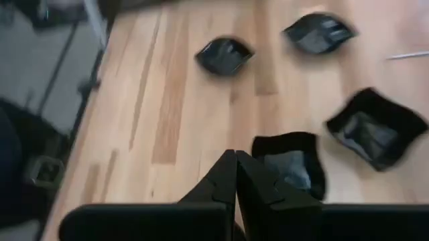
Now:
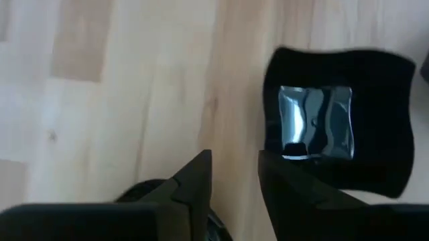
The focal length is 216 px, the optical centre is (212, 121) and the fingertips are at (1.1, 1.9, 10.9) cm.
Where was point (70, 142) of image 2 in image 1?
[160, 195]
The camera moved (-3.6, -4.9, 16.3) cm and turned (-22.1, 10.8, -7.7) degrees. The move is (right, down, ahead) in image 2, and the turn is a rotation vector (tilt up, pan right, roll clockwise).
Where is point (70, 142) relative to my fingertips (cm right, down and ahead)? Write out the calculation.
Match in image 1: (160, 195)
Lens distortion: small
Without the rotation = (160, 195) rotated by (22.1, -10.8, 7.7) degrees = (114, 100)
Disparity in x = 114 − 70 = 44 px
Pixels from centre = 114 − 212 = -98 px
Depth = (focal length × move right − pixels from centre × move ahead) ÷ disparity = (216 × (-3.6) − (-98) × 16.3) ÷ 44 = (-777.6 − (-1597.4)) ÷ 44 = 819.8 ÷ 44 = 18.6 cm
Right of the camera = (x − centre x) × depth ÷ focal length = (70 − 212) × 18.6 ÷ 216 = -12.2 cm
Down from the camera = (y − centre y) × depth ÷ focal length = (142 − 121) × 18.6 ÷ 216 = 1.8 cm
From the fingertips = (right, down, depth) − fingertips = (-12.2, 1.8, 18.6) − (1.1, 1.9, 10.9) = (-13.3, -0.1, 7.7) cm
If I closed now, would that point be between the fingertips? no
